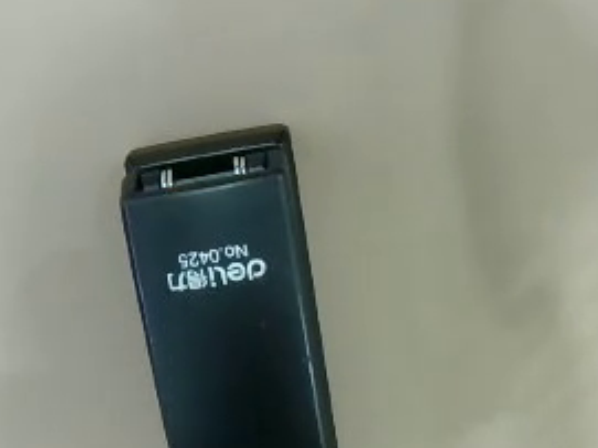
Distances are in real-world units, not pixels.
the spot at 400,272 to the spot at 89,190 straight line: 2.7 inches
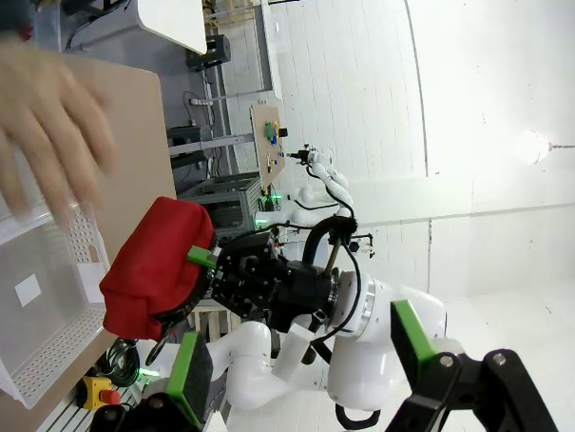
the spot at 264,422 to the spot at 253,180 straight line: 83.6 inches
